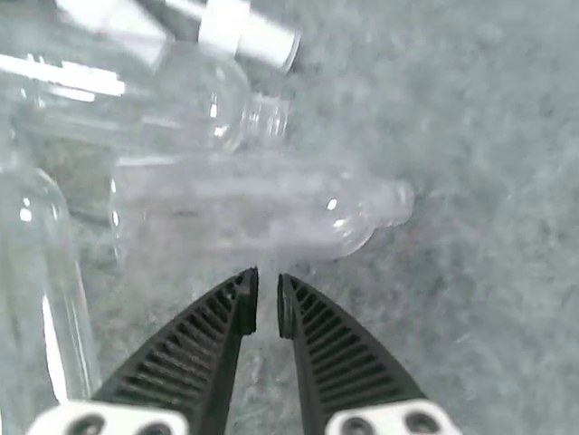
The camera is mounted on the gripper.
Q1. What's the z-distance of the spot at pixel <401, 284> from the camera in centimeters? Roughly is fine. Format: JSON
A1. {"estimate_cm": 18}

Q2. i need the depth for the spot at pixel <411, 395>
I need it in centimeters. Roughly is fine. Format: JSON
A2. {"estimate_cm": 8}

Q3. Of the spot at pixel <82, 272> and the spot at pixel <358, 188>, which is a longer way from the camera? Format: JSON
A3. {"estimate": "spot at pixel <358, 188>"}

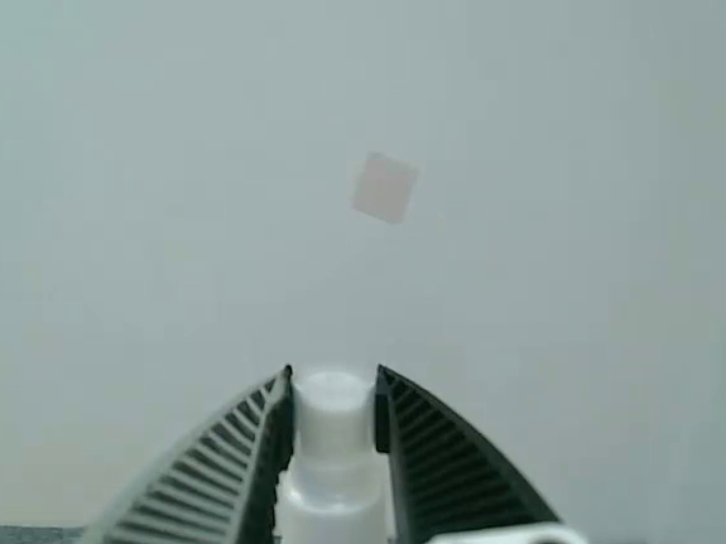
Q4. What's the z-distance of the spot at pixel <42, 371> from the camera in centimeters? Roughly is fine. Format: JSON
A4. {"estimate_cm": 49}

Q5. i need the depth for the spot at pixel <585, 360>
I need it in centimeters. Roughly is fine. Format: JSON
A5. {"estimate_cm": 68}

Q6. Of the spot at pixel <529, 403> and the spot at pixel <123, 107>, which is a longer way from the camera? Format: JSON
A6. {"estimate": "spot at pixel <529, 403>"}

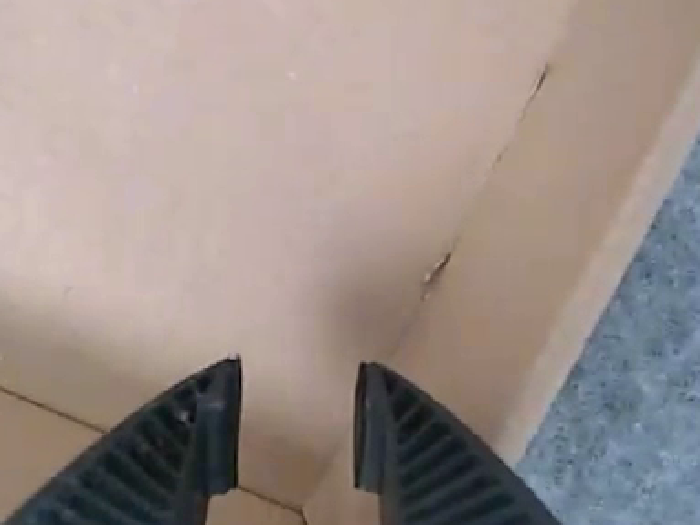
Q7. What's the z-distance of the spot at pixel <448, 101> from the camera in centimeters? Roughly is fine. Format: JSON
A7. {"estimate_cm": 16}

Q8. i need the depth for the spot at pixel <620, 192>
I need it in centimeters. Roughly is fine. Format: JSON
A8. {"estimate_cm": 12}

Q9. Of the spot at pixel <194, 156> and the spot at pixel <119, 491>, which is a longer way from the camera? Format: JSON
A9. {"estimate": "spot at pixel <194, 156>"}

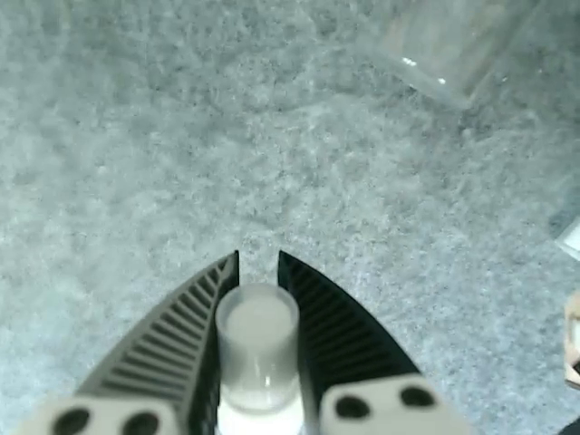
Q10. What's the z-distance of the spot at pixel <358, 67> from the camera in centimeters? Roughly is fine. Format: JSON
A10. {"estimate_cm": 15}

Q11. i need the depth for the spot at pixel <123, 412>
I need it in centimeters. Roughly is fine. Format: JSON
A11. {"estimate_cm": 7}

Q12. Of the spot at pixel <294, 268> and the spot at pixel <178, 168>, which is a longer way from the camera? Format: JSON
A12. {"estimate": "spot at pixel <178, 168>"}

